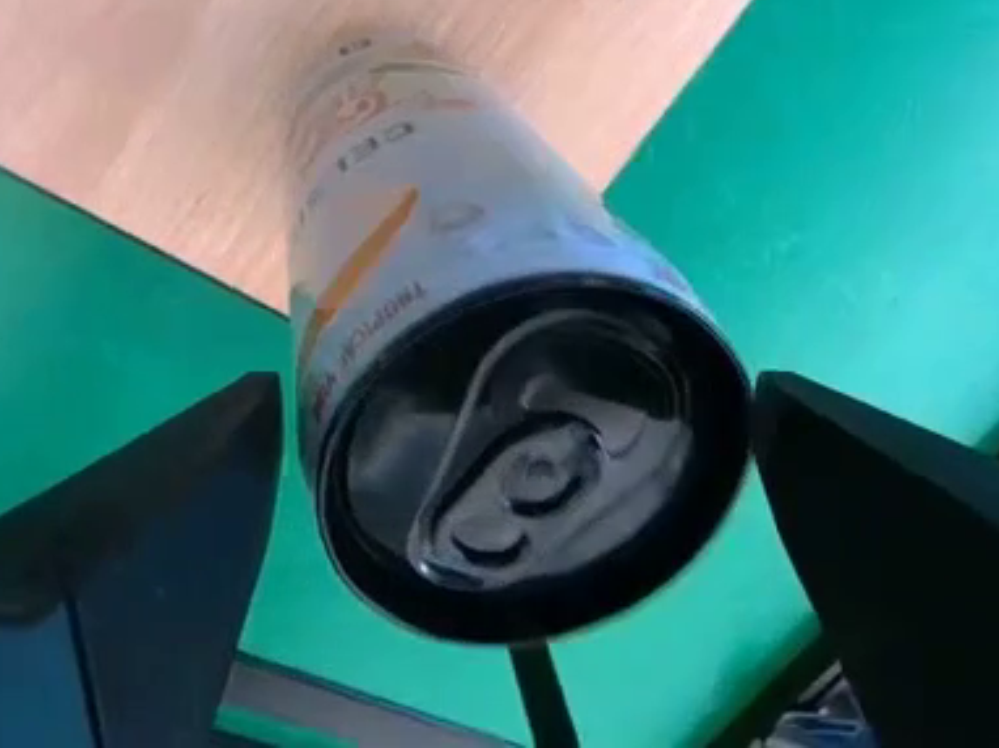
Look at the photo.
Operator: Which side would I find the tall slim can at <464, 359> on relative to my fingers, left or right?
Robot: Left.
